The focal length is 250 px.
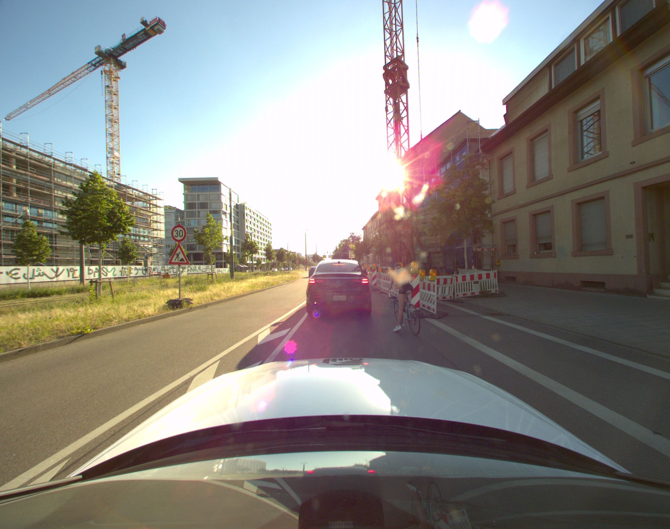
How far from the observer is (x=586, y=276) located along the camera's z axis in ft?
32.9

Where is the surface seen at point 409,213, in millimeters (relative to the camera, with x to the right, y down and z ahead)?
(4798, -3352, 17299)

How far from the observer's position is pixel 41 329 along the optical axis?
18.9ft

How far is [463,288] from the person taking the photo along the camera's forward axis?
1100cm

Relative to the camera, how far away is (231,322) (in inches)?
269

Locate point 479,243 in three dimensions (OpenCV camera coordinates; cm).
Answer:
(998, -140, 1794)

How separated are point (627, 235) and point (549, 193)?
3.75m

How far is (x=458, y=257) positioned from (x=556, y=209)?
6.08 meters

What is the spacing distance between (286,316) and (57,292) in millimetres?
22344

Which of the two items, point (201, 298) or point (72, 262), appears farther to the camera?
point (72, 262)

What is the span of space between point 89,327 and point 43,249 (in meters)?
25.2

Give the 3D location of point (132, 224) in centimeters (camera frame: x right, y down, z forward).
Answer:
(-956, -178, 1157)

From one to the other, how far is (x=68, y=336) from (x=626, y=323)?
12175 millimetres

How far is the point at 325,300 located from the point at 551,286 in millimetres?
11146

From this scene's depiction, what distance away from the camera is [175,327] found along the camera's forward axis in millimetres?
6355

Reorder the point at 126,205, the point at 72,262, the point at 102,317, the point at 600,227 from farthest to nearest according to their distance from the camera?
the point at 72,262, the point at 126,205, the point at 600,227, the point at 102,317

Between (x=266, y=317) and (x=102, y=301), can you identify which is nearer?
(x=266, y=317)

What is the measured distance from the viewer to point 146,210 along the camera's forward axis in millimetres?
62413

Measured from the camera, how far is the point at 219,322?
6871 millimetres

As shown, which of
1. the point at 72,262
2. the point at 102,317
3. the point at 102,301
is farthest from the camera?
the point at 72,262

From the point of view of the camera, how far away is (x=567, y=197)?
10.7 meters

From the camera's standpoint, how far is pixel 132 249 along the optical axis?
3132cm

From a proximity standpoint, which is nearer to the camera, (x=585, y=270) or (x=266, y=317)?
(x=266, y=317)
